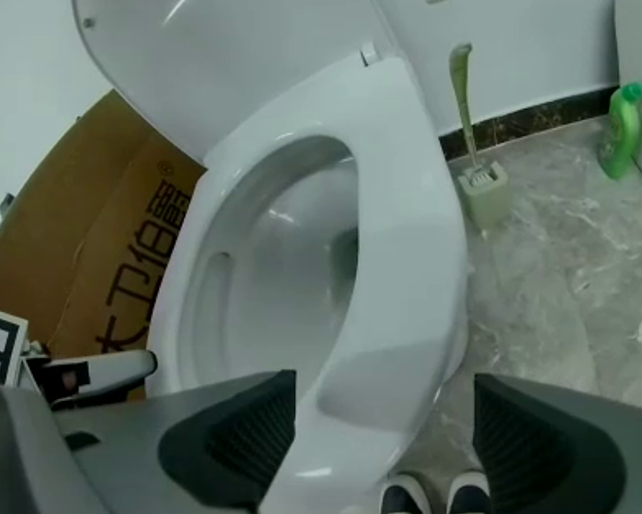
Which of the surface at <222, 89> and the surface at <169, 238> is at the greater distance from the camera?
surface at <169, 238>
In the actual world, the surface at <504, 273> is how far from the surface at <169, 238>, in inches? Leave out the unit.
25.3
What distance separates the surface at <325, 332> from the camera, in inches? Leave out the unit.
14.4
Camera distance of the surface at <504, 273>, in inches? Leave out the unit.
16.0
